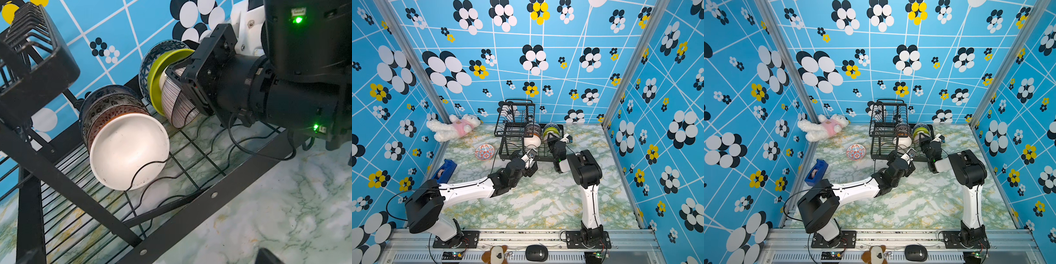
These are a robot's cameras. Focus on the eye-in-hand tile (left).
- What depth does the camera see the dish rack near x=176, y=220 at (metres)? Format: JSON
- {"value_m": 0.229}
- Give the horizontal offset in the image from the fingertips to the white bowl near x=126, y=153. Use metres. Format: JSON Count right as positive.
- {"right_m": -0.029}
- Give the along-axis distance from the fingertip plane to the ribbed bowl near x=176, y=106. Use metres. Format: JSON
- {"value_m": 0.239}
